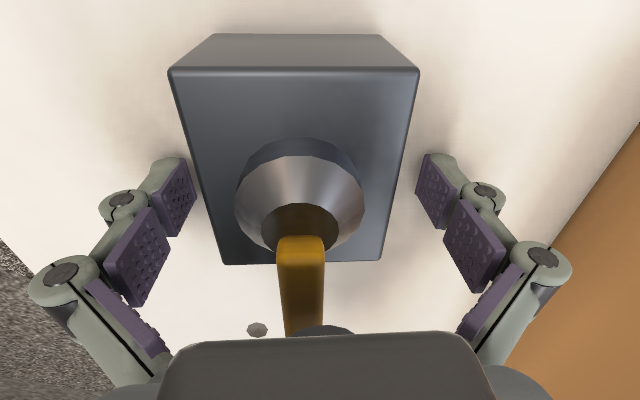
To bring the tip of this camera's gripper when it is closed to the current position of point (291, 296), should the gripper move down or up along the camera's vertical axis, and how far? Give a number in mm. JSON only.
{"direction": "down", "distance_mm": 37}

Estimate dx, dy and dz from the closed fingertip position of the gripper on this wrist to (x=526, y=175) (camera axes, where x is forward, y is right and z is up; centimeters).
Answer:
(0.7, 10.8, 0.0)

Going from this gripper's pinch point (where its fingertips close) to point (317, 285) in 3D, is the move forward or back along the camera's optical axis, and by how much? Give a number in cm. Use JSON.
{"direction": "back", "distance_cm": 6.5}

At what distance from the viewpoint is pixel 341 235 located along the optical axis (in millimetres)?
78

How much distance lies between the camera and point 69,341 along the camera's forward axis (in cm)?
170.4

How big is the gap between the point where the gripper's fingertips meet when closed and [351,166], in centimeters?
6.2

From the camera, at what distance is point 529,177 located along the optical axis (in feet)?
0.483

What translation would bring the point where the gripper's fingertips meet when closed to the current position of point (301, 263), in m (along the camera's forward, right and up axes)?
(-0.070, 0.001, -0.027)

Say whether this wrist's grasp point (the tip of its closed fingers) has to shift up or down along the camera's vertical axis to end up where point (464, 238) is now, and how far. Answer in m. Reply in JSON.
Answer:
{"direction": "down", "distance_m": 0.025}

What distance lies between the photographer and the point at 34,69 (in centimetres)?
10.6

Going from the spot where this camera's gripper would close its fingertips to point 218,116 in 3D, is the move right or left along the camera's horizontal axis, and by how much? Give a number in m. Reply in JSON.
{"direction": "left", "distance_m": 0.019}

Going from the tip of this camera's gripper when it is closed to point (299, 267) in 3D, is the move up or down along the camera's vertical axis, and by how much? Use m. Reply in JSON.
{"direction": "down", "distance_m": 0.028}

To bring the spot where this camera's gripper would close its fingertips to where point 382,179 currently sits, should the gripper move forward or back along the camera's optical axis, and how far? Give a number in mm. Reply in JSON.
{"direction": "back", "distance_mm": 51}

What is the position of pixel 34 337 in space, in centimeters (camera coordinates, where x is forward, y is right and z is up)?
(165.8, -160.6, -77.3)

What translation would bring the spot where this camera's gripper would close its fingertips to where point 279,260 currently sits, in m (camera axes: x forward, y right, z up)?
(-0.070, -0.004, -0.026)

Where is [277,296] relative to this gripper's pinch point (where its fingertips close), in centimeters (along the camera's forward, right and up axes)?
(6.0, -2.3, -7.7)

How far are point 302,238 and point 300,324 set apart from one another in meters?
0.029

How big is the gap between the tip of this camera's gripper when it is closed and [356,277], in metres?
0.086
